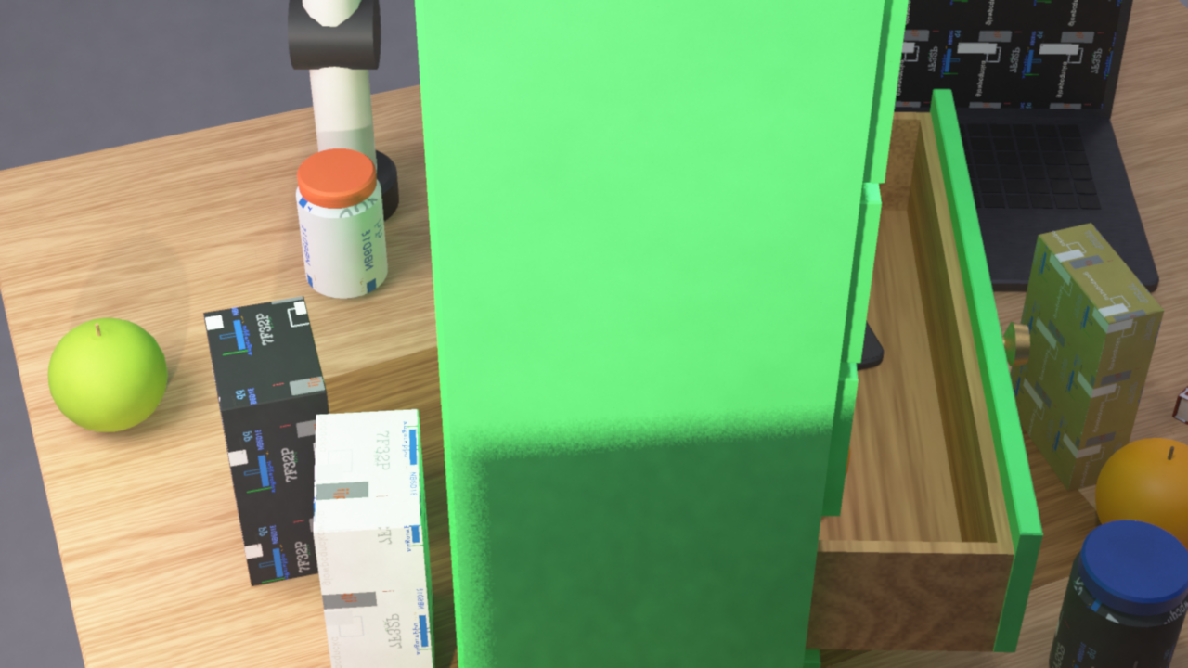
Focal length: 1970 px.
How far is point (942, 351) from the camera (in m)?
1.23
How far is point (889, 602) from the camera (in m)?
1.07
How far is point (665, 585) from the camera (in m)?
1.04
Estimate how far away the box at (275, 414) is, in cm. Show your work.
Real size ≈ 18.4 cm
Edge pixels: (256, 303), (303, 576)
Apparent size = sqrt((303 - 256)^2 + (576 - 303)^2) = 277 px
Distance = focal length * real size / apparent size = 1970 * 18.4 / 277 = 130.9 cm
